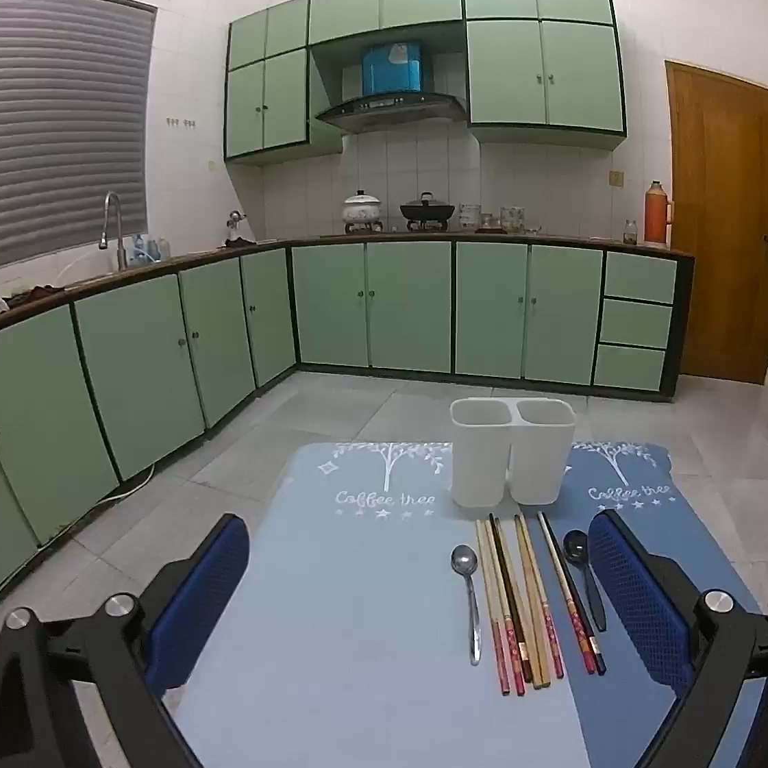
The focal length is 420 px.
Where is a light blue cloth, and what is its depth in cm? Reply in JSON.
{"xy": [333, 692], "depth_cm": 28.4}
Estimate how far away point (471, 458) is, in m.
0.491
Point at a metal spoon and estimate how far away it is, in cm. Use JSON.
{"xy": [462, 560], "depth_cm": 43.1}
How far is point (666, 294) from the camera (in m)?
1.743
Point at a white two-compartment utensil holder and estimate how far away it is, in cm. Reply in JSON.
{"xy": [530, 433], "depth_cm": 47.4}
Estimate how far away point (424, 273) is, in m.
2.058
